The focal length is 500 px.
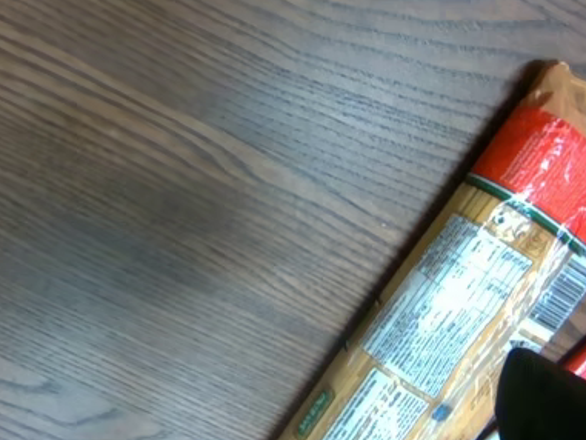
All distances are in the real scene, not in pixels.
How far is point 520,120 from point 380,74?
6.7 centimetres

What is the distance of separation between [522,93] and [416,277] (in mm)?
107

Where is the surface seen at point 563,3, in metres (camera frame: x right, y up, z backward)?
(0.130, 0.106, -0.256)

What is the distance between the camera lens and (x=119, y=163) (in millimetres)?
239

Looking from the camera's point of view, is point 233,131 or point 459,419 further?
point 459,419

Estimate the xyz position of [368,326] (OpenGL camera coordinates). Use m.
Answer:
(0.037, -0.054, -0.262)

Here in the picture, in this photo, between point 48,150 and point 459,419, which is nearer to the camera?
point 48,150

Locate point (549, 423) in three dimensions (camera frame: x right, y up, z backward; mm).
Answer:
(37, -30, -80)

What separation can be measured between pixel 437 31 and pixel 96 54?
0.542ft

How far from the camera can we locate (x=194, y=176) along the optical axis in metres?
0.246

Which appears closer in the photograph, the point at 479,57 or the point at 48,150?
the point at 48,150

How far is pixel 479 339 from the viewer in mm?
254

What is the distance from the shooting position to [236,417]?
282 mm

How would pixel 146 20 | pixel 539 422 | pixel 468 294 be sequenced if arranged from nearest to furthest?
pixel 539 422 → pixel 146 20 → pixel 468 294

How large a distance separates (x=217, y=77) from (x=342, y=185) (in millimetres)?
83

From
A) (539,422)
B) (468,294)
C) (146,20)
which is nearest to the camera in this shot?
(539,422)

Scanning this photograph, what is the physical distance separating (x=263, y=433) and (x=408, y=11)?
23.6 centimetres

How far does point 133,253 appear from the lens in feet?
0.822

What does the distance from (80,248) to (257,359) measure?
11.2cm

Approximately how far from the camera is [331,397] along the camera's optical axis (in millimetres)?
262

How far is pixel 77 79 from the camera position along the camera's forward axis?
0.226 meters

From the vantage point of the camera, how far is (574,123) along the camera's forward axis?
0.240 m

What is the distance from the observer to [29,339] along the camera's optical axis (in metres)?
0.253
